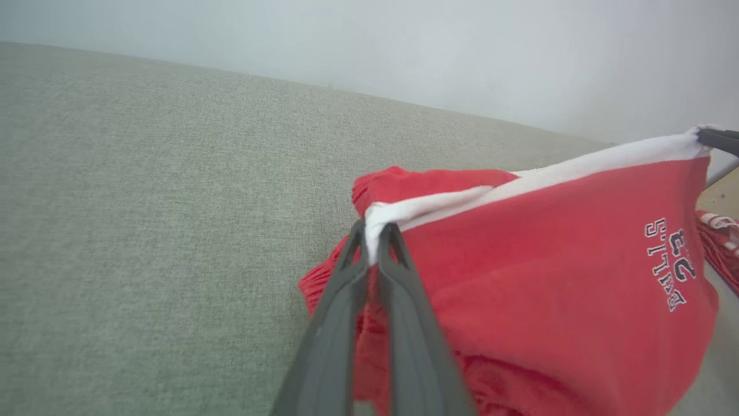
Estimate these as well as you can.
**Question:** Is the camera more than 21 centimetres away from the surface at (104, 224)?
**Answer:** no

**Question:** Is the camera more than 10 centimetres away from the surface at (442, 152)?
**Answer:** yes

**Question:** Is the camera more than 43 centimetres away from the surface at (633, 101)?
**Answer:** yes

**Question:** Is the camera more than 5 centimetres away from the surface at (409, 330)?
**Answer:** yes

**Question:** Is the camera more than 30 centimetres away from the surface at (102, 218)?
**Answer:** no

